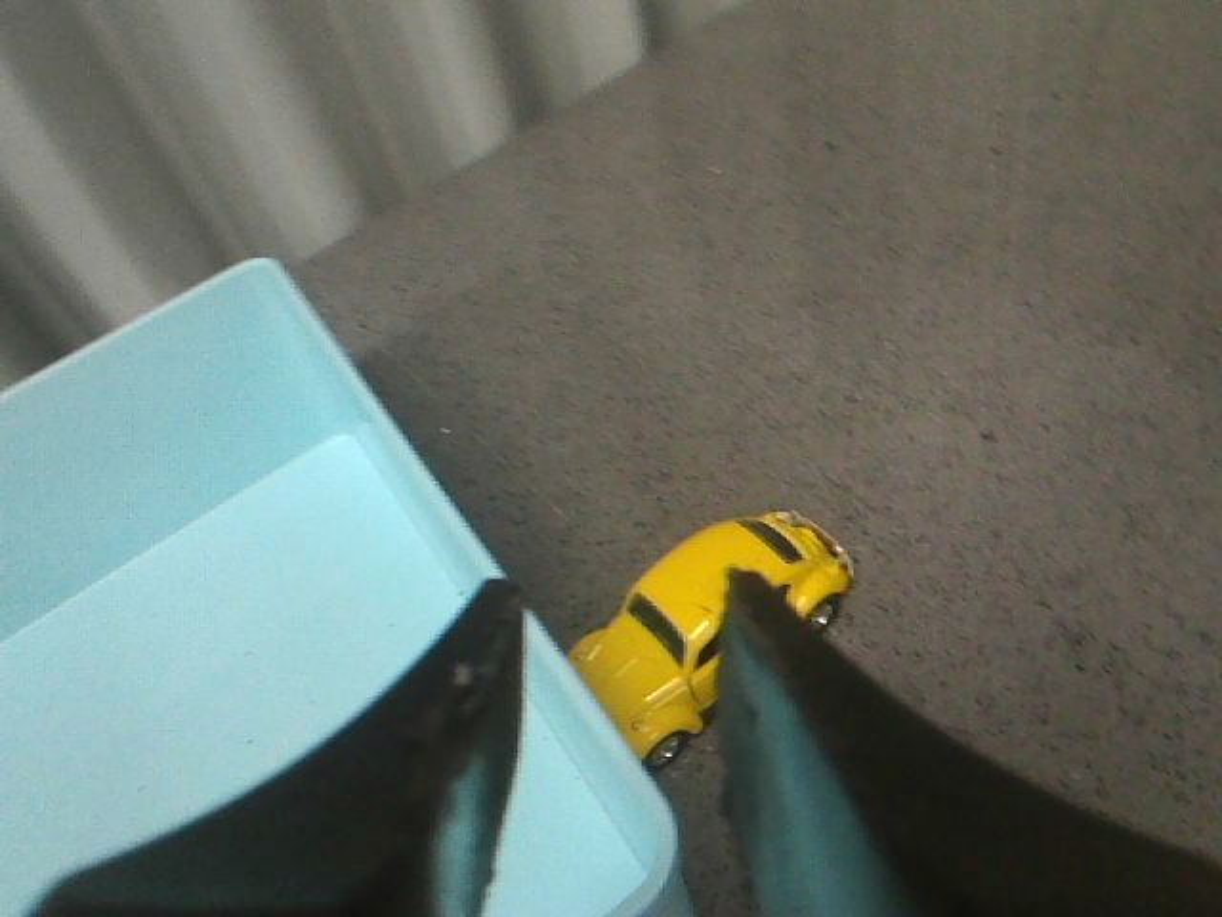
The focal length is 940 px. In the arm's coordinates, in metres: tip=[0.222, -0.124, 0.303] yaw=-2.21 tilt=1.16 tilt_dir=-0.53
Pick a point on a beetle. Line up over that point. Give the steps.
Beetle: pixel (692, 633)
Spot straight below the gripper: below the image
Error right in the image ≈ -0.005 m
Error up in the image ≈ 0.104 m
Image right, in the arm's axes = (cos(yaw), sin(yaw)) = (cos(-2.21), sin(-2.21)) = (-0.597, -0.803)
Image up, in the arm's axes = (-sin(yaw), cos(yaw)) = (0.803, -0.597)
Move = error right · image right + error up · image up = -0.005 · (-0.597, -0.803) + 0.104 · (0.803, -0.597) = (0.086, -0.058) m
Target = tip + move = (0.222, -0.124) + (0.086, -0.058) = (0.308, -0.182) m
Distance to move = √(0.086² + (-0.058)²) = 0.104 m
Lined up to begin with (within 0.02 m)? 0.104 ≥ 0.02, so no
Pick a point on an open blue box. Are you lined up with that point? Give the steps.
Open blue box: pixel (231, 575)
Spot straight below the gripper: below the image
Error right in the image ≈ -0.203 m
Error up in the image ≈ 0.178 m
Image right, in the arm's axes = (cos(yaw), sin(yaw)) = (cos(-2.21), sin(-2.21)) = (-0.597, -0.803)
Image up, in the arm's axes = (-sin(yaw), cos(yaw)) = (0.803, -0.597)
Move = error right · image right + error up · image up = -0.203 · (-0.597, -0.803) + 0.178 · (0.803, -0.597) = (0.264, 0.057) m
Target = tip + move = (0.222, -0.124) + (0.264, 0.057) = (0.486, -0.067) m
Distance to move = √(0.264² + 0.057²) = 0.270 m
Lined up (within 0.02 m)? 0.270 ≥ 0.02, so no
